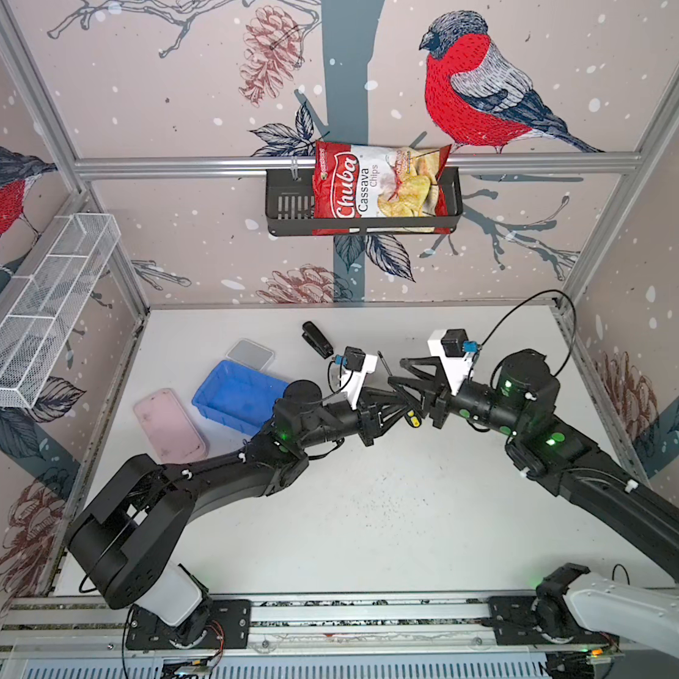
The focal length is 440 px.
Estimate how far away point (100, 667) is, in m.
0.715
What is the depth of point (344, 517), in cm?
86.9
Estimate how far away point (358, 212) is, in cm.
89.8
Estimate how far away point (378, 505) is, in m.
0.881
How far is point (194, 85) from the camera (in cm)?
85.6
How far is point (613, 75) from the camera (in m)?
0.843
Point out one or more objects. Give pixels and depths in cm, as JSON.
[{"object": "grey plastic container", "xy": [249, 352], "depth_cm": 111.2}, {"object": "white wire mesh shelf", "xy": [8, 370], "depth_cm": 70.7}, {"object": "red cassava chips bag", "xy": [349, 180], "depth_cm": 89.0}, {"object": "black stapler", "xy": [322, 347], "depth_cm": 110.7}]
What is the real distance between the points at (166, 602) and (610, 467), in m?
0.581
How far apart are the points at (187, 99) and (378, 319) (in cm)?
68.8
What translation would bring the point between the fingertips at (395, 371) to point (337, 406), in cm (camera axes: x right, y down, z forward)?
-9.3, 5.5, -0.3
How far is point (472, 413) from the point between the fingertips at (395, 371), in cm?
13.7
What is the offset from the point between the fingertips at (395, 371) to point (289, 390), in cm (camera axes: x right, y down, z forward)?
-16.2, 2.4, -6.7
